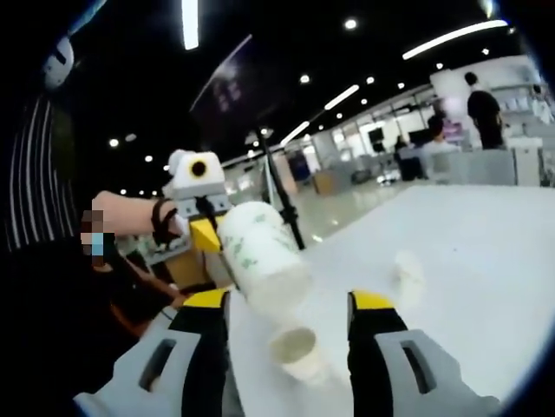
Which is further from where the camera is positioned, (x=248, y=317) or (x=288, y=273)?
(x=248, y=317)

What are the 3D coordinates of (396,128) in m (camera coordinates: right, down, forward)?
(3.224, -2.462, 4.333)

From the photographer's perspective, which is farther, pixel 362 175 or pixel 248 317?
pixel 362 175

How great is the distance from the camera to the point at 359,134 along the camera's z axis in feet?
16.086

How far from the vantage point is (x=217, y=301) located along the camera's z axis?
84 millimetres

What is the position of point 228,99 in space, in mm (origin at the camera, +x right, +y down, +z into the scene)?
(-241, -459, 626)

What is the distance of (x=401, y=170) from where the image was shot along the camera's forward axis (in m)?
4.058

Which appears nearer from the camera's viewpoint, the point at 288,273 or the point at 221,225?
the point at 288,273

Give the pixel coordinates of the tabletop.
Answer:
(486, 261)

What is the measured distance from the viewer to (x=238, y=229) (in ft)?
0.485

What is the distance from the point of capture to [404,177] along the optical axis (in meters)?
3.995

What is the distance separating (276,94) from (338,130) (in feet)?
17.089

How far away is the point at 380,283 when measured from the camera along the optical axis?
1.242 feet

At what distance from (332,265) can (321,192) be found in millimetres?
5090

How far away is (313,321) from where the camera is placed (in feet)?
1.138

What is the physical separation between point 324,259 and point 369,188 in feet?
15.482

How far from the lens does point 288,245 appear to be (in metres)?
0.137

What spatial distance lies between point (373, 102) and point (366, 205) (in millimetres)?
3422
